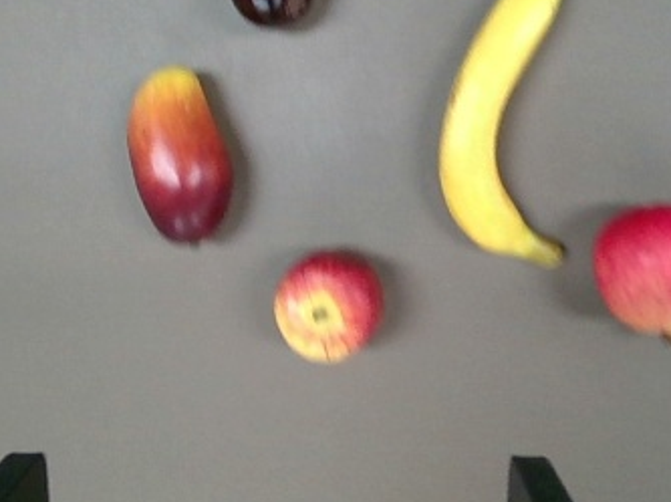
the apple width estimate: 7.2 cm
Distance (the banana at (492, 115), the apple at (329, 309)): 16.1 cm
the banana z distance from camera: 49.7 cm
